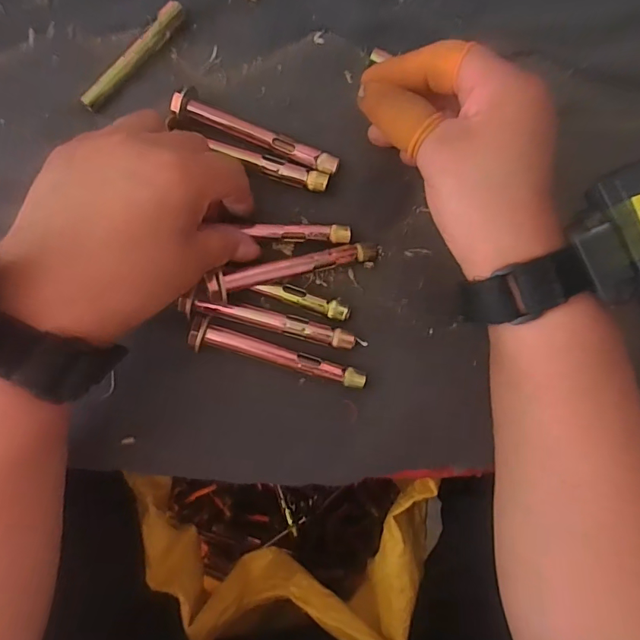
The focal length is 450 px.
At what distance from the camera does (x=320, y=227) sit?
0.893 feet

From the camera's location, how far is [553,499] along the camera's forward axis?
21.8 centimetres

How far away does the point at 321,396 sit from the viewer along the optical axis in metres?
0.269

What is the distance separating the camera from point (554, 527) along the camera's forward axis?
0.717ft

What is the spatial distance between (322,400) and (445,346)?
8.3 cm

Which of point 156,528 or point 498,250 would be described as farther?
point 156,528

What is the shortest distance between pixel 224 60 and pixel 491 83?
0.173 metres

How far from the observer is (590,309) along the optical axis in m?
0.193

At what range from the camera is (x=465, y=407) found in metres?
0.276

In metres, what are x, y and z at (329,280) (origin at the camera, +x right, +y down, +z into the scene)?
(0.006, -0.025, 0.281)

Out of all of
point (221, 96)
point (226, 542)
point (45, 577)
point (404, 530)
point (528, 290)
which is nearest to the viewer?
point (528, 290)

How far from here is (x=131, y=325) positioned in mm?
196

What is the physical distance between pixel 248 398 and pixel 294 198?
4.93 inches

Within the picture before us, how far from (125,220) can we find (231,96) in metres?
0.143

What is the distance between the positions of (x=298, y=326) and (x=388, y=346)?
58mm

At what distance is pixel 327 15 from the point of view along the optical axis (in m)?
0.291

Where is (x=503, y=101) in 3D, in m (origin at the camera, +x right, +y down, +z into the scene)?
(0.078, -0.093, 0.193)

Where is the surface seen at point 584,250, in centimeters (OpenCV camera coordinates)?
(11.1, -2.9, 18.9)

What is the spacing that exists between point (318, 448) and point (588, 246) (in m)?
0.175

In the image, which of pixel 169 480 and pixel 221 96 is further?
pixel 169 480

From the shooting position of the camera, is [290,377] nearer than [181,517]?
Yes

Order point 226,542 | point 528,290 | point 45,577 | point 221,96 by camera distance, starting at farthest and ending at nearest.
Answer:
point 226,542, point 221,96, point 45,577, point 528,290

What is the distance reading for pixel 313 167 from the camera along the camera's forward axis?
274mm
